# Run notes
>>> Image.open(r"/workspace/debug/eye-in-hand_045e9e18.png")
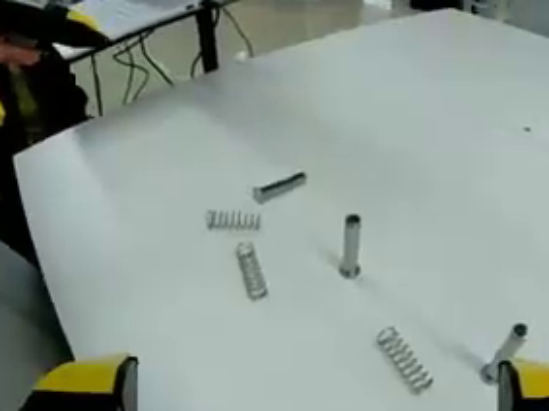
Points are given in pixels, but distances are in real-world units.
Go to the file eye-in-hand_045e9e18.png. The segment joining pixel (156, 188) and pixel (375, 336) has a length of 28.4 cm.
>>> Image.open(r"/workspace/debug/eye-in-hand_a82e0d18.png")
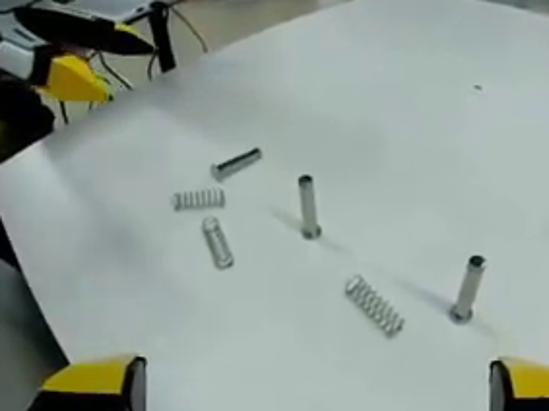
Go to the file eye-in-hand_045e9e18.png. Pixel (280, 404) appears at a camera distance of 24.8 cm.
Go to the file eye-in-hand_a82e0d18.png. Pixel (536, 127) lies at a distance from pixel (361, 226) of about 28.7 cm.
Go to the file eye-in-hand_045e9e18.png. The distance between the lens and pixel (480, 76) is 63.9 cm.
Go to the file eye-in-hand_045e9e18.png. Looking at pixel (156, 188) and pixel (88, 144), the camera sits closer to pixel (156, 188).
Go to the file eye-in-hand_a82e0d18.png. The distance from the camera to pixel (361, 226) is 34.8 cm.
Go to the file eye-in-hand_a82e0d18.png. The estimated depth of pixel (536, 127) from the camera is 43.0 cm.
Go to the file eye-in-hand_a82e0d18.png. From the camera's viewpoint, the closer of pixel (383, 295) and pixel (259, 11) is pixel (383, 295).
